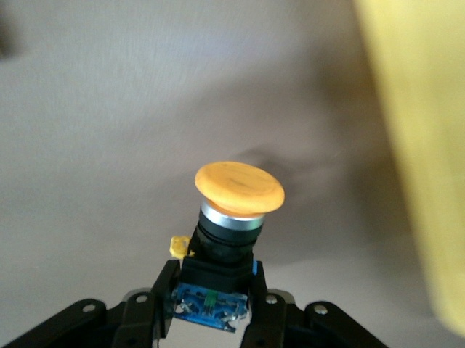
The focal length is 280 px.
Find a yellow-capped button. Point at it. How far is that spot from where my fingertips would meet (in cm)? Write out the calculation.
Where the fingertips would meet: at (215, 277), depth ≈ 16.4 cm
Yellow-capped button: at (241, 188), depth ≈ 12.1 cm
Ahead = object depth − fingertip depth = 12.1 − 16.4 = -4.3 cm
Right of the fingertips ≈ 1.4 cm
Down from the fingertips ≈ -5.4 cm
Distance = √(ahead² + right² + down²) = √((-4.3)² + 1.4² + (-5.4)²) = 7.0 cm
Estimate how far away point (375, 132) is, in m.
0.15
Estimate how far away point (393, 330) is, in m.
0.19
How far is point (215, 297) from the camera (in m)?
0.14
